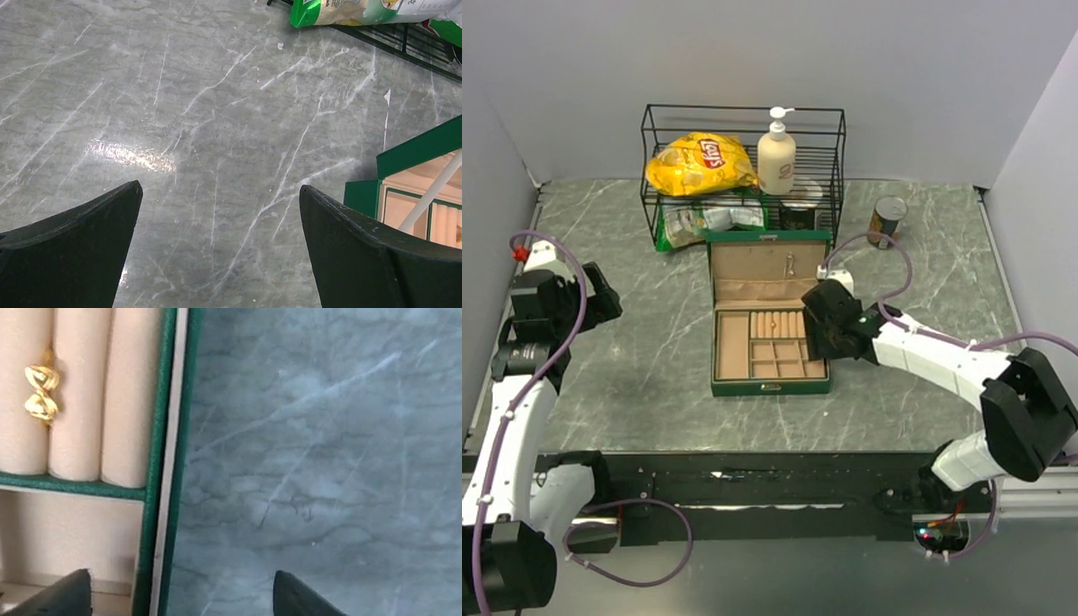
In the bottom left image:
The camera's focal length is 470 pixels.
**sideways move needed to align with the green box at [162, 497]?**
Left 0.005 meters.

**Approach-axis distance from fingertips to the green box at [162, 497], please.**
~0.013 meters.

